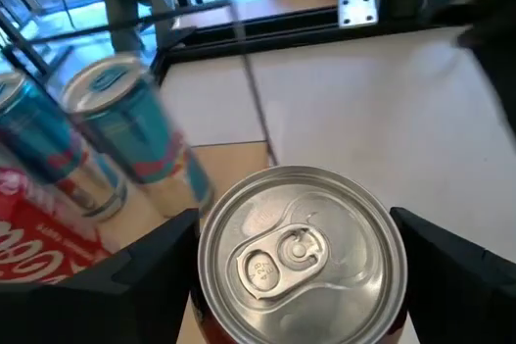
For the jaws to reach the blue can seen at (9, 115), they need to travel 16.3 cm to the left, 2.1 cm up and 10.2 cm forward.
